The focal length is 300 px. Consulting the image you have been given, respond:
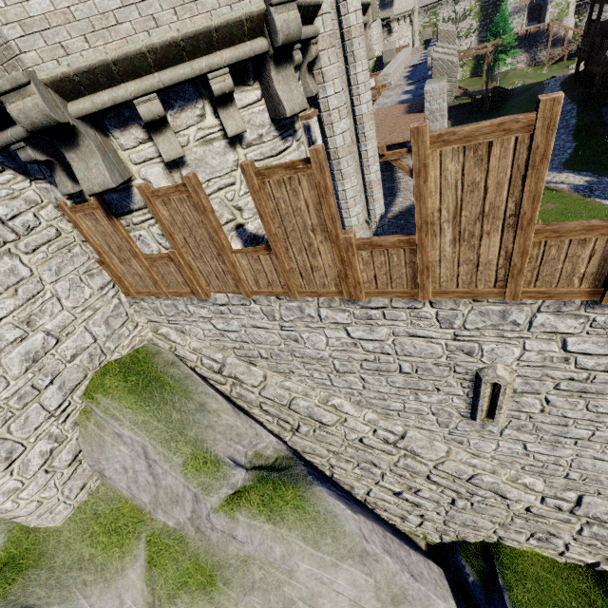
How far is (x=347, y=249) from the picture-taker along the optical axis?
13.4 ft

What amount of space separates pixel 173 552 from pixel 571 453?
7.87 metres

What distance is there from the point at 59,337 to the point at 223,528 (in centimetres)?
481

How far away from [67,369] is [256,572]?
5438mm

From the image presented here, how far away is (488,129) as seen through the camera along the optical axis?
9.08 ft

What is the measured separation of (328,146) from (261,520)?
7.92 meters

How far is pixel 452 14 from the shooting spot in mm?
58094

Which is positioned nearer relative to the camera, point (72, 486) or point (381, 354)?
point (381, 354)

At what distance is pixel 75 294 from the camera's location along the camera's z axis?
598 cm

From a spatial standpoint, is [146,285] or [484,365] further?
[146,285]

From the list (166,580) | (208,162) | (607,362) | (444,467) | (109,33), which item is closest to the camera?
(109,33)

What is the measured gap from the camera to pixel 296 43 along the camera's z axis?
4484 mm

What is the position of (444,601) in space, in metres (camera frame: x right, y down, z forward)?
(3.50, 7.44, 7.59)

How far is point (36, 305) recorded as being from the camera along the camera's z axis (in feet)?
17.8

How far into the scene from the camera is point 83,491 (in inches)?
243

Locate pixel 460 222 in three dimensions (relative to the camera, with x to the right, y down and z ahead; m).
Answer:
(1.77, -0.92, 3.45)

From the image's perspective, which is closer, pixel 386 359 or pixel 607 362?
pixel 607 362

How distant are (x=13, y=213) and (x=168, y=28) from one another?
13.0ft

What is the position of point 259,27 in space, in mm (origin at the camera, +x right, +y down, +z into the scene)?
(-610, -3822, 4195)

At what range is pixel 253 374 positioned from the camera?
7215 millimetres

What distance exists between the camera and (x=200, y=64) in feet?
13.5

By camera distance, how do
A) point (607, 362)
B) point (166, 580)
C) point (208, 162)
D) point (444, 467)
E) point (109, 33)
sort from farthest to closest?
point (444, 467)
point (166, 580)
point (208, 162)
point (607, 362)
point (109, 33)

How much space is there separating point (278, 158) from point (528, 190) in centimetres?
400
